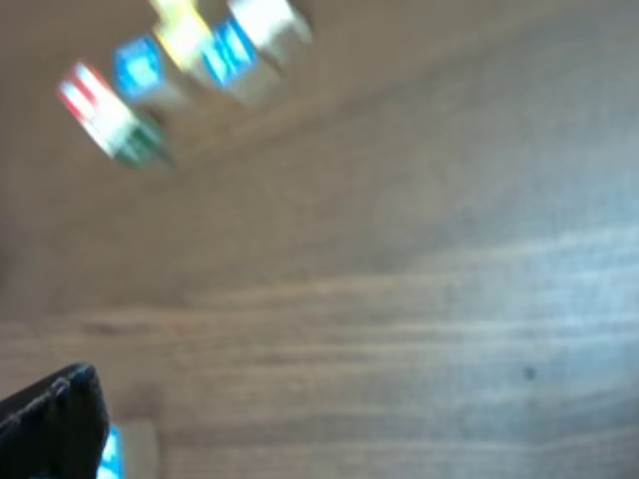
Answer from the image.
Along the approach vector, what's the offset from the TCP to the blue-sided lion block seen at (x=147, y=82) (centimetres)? Approx. 29.7 cm.
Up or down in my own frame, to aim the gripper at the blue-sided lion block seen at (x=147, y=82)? Down.
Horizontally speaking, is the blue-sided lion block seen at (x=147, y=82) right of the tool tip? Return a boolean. false
